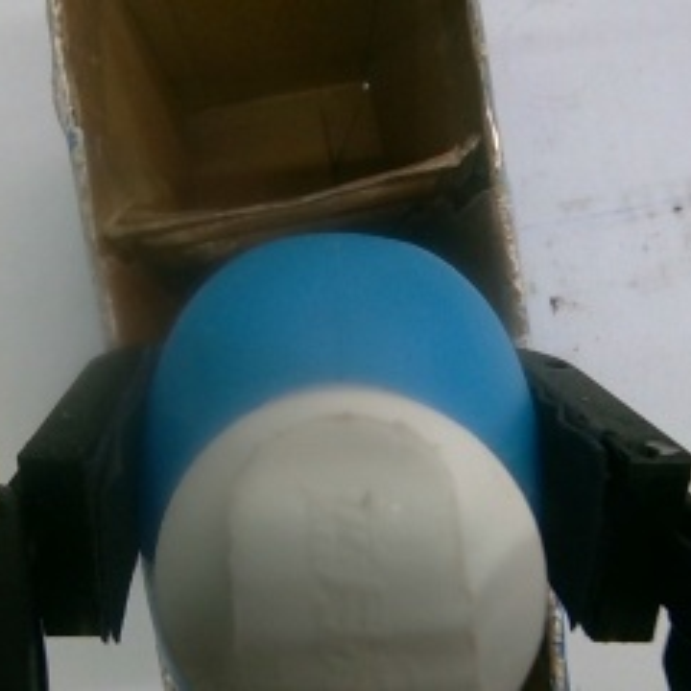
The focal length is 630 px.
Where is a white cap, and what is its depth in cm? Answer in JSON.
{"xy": [349, 577], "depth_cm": 5.9}
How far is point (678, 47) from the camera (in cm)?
30.9
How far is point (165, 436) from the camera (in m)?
0.083
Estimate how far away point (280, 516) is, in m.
0.061
